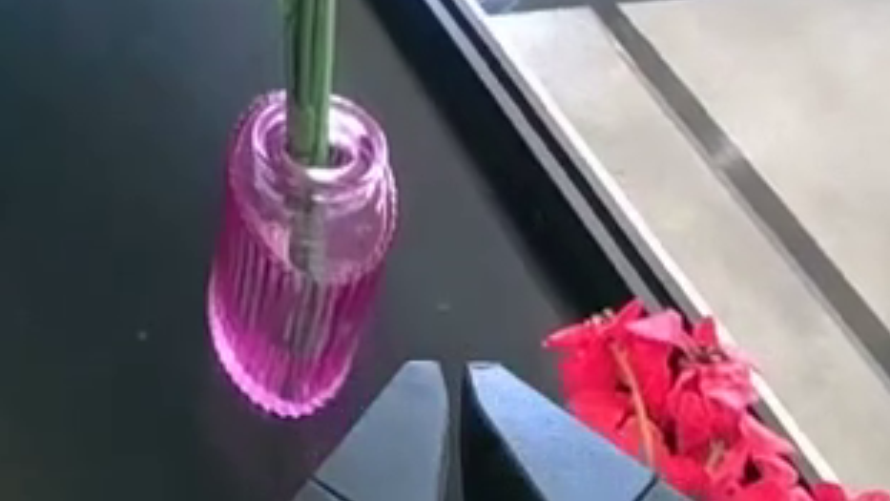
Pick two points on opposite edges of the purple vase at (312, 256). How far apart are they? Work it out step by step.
True size ≈ 4.2 cm
Edges: (218, 243), (382, 267)
Apparent size = sqrt((382 - 218)^2 + (267 - 243)^2) = 166 px
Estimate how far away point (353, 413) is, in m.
0.279
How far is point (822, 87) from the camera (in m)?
1.911
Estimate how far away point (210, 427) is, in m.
0.267
